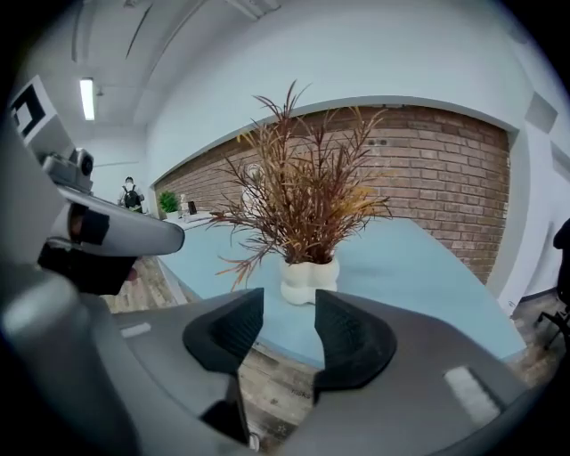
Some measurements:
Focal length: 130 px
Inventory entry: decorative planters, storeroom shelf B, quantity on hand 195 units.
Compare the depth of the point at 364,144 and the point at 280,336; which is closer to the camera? The point at 280,336
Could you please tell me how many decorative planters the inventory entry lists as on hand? The entry lists 195 units on hand.
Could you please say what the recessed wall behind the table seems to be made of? Brick.
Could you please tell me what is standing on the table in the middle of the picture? It is a bushy reddish-brown plant in a white pot.
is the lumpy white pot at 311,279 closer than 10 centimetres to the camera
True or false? False
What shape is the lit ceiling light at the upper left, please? A long, thin rectangle.
